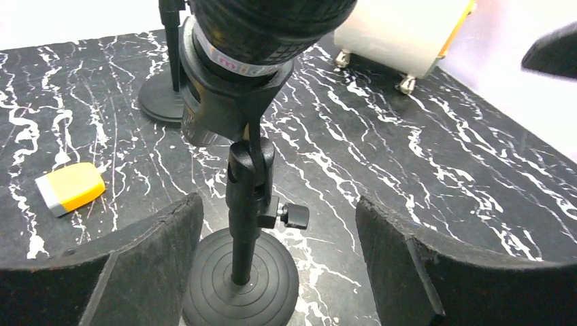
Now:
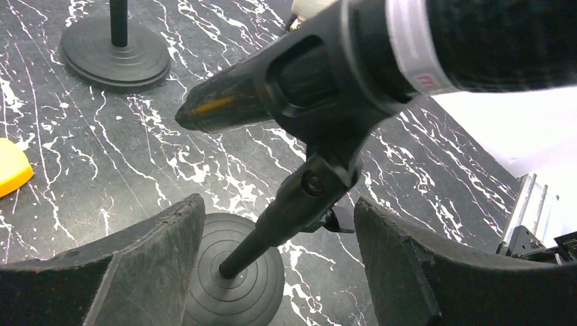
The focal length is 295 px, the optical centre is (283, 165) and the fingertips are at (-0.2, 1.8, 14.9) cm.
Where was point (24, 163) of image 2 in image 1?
[99, 181]
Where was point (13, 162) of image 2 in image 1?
[90, 179]
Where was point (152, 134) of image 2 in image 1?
[196, 159]
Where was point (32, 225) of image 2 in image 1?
[98, 228]
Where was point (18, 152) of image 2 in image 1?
[95, 173]
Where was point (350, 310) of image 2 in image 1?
out of view
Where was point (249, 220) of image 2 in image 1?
[271, 235]
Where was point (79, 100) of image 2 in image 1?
[145, 134]
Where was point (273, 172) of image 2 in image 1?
[302, 193]
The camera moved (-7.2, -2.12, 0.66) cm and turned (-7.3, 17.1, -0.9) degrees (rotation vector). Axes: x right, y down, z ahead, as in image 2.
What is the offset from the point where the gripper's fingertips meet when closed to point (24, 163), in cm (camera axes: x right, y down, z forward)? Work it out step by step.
Match in image 1: (99, 181)
Lens distortion: small
Without the rotation = (99, 181) rotated by (7.3, -17.1, 0.9) degrees = (-58, 138)
Shift in x = -58 − 24 = -82 px
Pixels from centre = -58 − 283 = -341 px
Depth = (focal length × move right − pixels from centre × move ahead) ÷ shift = (295 × (-7.2) − (-341) × 0.66) ÷ (-82) = (-2124 − (-225.06)) ÷ (-82) = -1898.94 ÷ (-82) = 23.2 cm
Right of the camera ≈ -20.6 cm
Down from the camera ≈ -0.2 cm
Offset = (right, down, depth) − fingertips = (-20.6, -0.2, 23.2) − (-0.2, 1.8, 14.9) = (-20.4, -2.0, 8.3) cm
If I closed now, would that point be between the fingertips? no
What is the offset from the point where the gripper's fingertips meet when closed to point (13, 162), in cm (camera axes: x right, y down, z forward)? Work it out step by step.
Match in image 1: (90, 179)
Lens distortion: small
Without the rotation = (90, 179) rotated by (7.3, -17.1, 0.9) degrees = (-73, 135)
Shift in x = -73 − 13 = -86 px
Pixels from centre = -73 − 283 = -356 px
Depth = (focal length × move right − pixels from centre × move ahead) ÷ shift = (295 × (-7.2) − (-356) × 0.66) ÷ (-86) = (-2124 − (-234.96)) ÷ (-86) = -1889.04 ÷ (-86) = 22.0 cm
Right of the camera ≈ -20.4 cm
Down from the camera ≈ -0.3 cm
Offset = (right, down, depth) − fingertips = (-20.4, -0.3, 22.0) − (-0.2, 1.8, 14.9) = (-20.2, -2.1, 7.1) cm
If I closed now, would that point be between the fingertips? no
